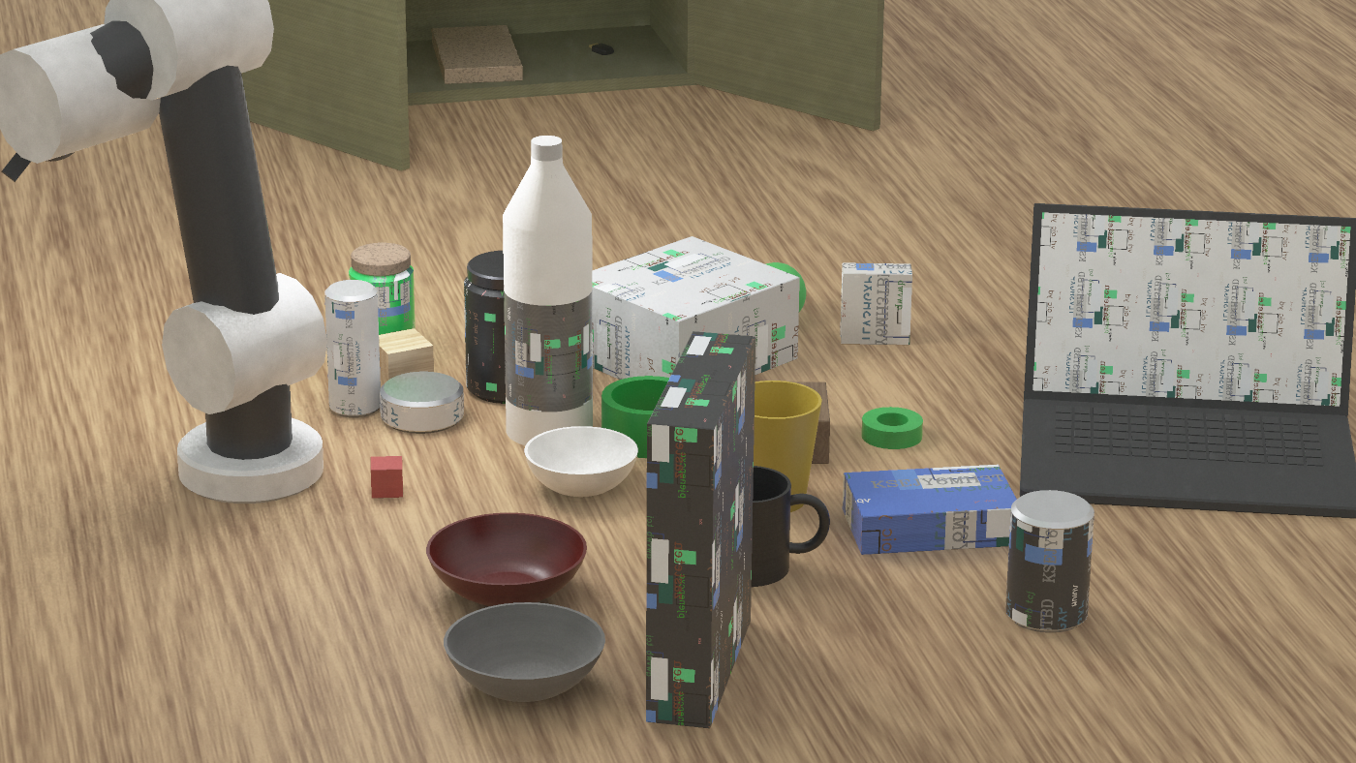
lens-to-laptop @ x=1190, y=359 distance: 3.37m
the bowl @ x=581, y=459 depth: 3.25m
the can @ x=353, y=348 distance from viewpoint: 3.33m
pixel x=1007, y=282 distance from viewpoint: 3.71m
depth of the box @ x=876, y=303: 3.53m
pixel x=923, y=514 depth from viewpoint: 3.08m
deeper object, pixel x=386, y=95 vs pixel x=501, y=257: Pixel x=386, y=95
